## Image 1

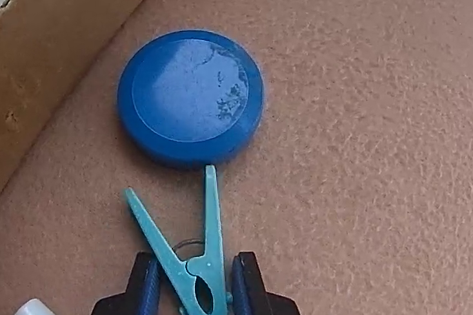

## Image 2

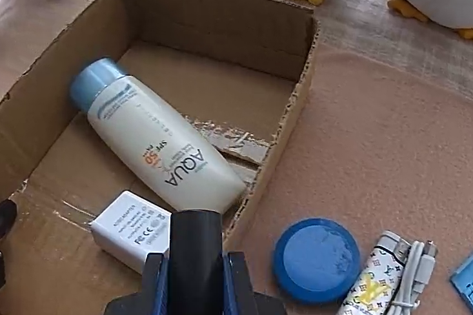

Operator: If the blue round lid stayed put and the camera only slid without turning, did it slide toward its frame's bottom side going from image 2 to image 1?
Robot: yes
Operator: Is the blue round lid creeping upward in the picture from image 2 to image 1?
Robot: yes
